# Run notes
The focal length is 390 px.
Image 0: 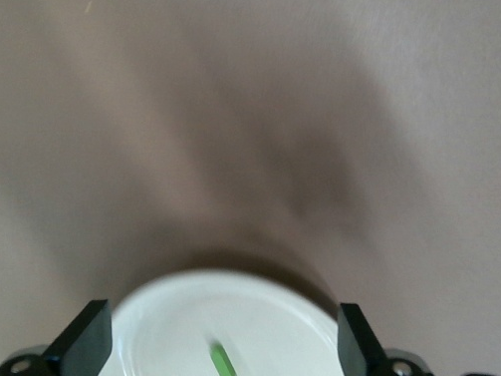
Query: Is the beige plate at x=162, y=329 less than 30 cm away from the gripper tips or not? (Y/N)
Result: Y
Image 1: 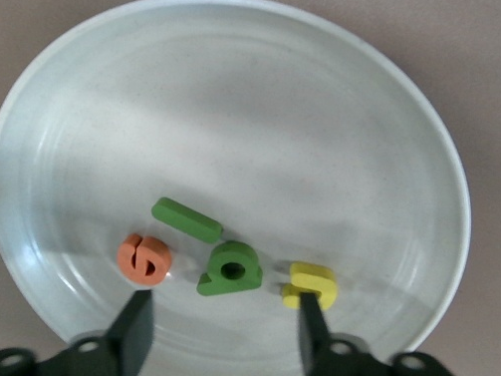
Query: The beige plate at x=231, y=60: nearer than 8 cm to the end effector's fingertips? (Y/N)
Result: N
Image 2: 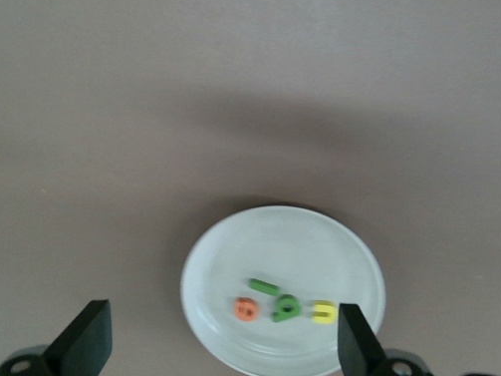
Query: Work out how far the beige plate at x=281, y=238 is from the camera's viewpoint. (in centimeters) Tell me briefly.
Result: Looks like 38.6 cm.
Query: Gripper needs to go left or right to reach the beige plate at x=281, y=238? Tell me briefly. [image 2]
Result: I'd say right.
